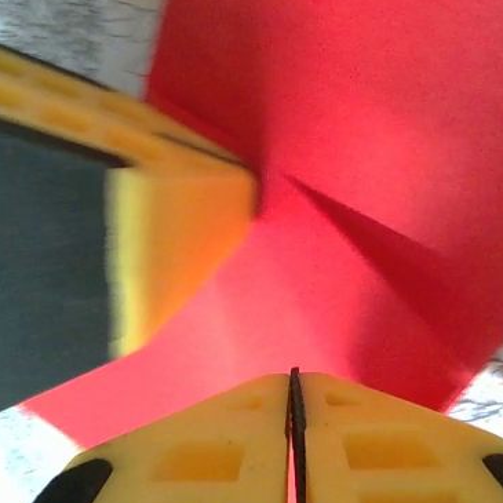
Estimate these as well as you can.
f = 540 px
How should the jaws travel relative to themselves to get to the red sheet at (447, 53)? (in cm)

Right 2.5 cm, up 5.5 cm, forward 1.9 cm

